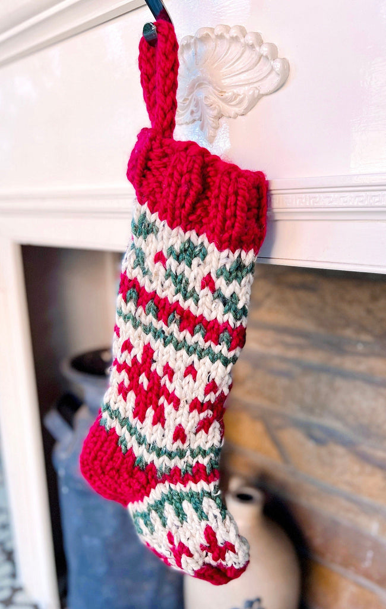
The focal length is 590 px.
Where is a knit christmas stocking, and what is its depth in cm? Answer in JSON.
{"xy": [178, 336], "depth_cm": 62.3}
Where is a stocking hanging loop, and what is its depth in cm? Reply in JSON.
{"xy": [160, 77], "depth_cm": 57.9}
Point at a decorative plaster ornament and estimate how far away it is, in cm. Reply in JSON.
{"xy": [225, 75], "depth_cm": 58.6}
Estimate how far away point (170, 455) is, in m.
0.649
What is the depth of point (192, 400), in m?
0.625
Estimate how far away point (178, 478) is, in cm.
64.9
